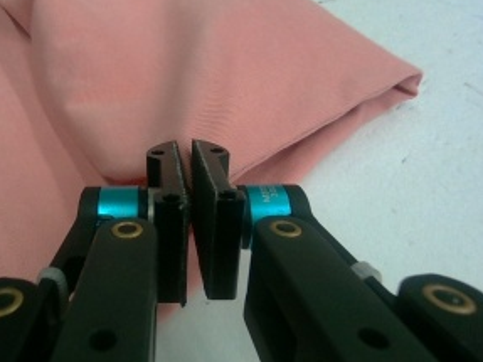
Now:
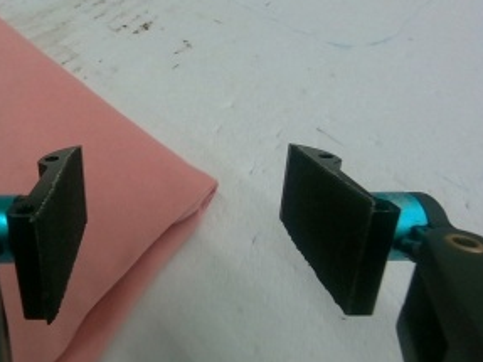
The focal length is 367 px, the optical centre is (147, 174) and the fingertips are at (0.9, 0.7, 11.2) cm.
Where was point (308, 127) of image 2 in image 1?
[455, 80]
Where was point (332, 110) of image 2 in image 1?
[480, 70]
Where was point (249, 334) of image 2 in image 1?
[403, 230]
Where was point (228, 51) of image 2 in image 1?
[371, 8]
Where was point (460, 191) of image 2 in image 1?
out of view
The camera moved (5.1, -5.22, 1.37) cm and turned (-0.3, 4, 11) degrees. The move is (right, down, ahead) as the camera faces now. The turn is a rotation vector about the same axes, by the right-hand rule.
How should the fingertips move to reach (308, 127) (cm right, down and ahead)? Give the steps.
Same point in image 1: (455, 80)
Lens distortion: small
With the camera's turn undone = (455, 80) rotated by (0.3, -4, -11) degrees = (392, 31)
Shift in y = 31 - 127 = -96 px
Pixels from centre = 31 - 174 = -143 px
Depth = (focal length × move down - pixels from centre × move ahead) / shift = (367 × (-5.22) - (-143) × 1.37) / (-96) = (-1915.74 - (-195.91)) / (-96) = -1719.83 / (-96) = 17.9 cm
Right of the camera = (x - centre x) × depth / focal length = (308 - 147) × 17.9 / 367 = 7.9 cm
Down from the camera = (y - centre y) × depth / focal length = (127 - 174) × 17.9 / 367 = -2.3 cm
From the fingertips = (right, down, depth) - fingertips = (7.9, -2.3, 17.9) - (0.9, 0.7, 11.2) = (7.0, -3.0, 6.7) cm
Between the fingers? no
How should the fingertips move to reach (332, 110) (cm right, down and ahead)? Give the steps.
Same point in image 1: (480, 70)
Lens distortion: small
With the camera's turn undone = (480, 70) rotated by (0.3, -4, -11) degrees = (413, 18)
Shift in y = 18 - 110 = -92 px
Pixels from centre = 18 - 174 = -156 px
Depth = (focal length × move down - pixels from centre × move ahead) / shift = (367 × (-5.22) - (-156) × 1.37) / (-92) = (-1915.74 - (-213.72)) / (-92) = -1702.02 / (-92) = 18.5 cm
Right of the camera = (x - centre x) × depth / focal length = (332 - 147) × 18.5 / 367 = 9.3 cm
Down from the camera = (y - centre y) × depth / focal length = (110 - 174) × 18.5 / 367 = -3.2 cm
From the fingertips = (right, down, depth) - fingertips = (9.3, -3.2, 18.5) - (0.9, 0.7, 11.2) = (8.4, -3.9, 7.3) cm
Between the fingers? no
